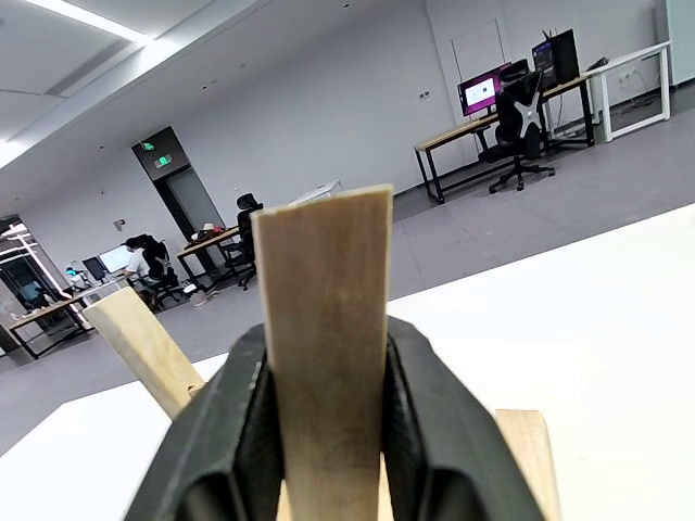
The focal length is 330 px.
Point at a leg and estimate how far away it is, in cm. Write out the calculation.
Pixel: (323, 271)
Edges: (267, 352), (386, 352)
Size in the image = 386 - 267 = 119 px
True size ≈ 2.4 cm
Distance from the camera = focal length · true size / size in the image = 330 · 2.4 / 119 = 6.7 cm
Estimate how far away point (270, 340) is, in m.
0.067
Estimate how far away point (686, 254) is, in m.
0.372
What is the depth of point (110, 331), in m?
0.253
